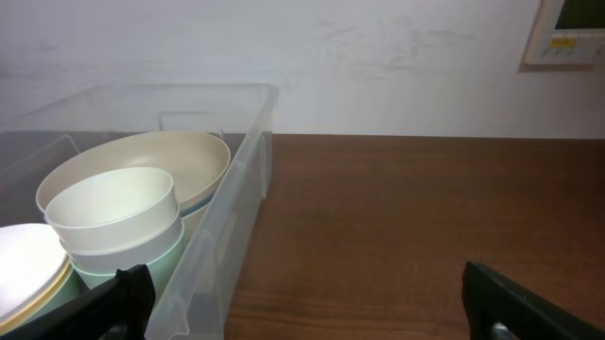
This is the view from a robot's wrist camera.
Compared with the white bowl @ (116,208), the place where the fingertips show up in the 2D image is lower.
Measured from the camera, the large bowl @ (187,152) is 42.9 centimetres away.
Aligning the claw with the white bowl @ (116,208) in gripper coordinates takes 16.1 centimetres left and 7.1 centimetres down.
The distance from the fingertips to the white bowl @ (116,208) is 23.5 centimetres.
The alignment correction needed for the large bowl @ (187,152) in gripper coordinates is 15.9 centimetres left and 8.6 centimetres down.
